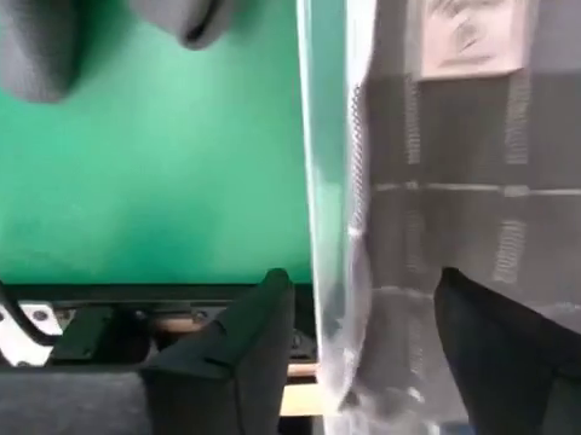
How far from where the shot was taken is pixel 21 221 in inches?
11.14

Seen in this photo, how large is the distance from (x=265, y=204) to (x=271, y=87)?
0.265 feet

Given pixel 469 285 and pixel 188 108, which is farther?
pixel 188 108

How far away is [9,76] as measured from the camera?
210 mm

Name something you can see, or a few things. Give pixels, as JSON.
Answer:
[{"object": "clear bin wall", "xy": [329, 181]}]

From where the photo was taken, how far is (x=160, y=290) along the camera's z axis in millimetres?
311

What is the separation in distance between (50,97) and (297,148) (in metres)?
0.137

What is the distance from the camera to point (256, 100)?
237 mm

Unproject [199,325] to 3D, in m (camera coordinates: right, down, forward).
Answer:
(-0.072, 0.086, 0.318)

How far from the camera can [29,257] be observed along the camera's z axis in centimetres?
29.9

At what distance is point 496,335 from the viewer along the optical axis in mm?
68

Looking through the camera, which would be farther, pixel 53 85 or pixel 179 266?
pixel 179 266

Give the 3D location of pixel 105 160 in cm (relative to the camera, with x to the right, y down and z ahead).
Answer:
(-11.6, -3.6, 25.8)

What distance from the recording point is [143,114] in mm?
242

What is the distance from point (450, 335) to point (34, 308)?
0.306 meters

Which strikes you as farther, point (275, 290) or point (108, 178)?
point (108, 178)

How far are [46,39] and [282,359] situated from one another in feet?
0.660

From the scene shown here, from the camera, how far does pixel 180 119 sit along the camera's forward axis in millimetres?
244
